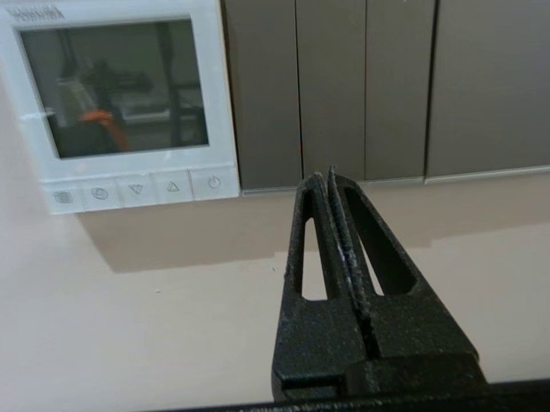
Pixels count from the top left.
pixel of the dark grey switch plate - x=331, y=86
